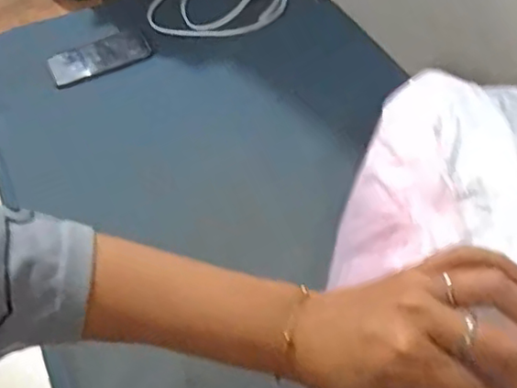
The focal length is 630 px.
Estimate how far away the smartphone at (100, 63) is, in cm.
105.9
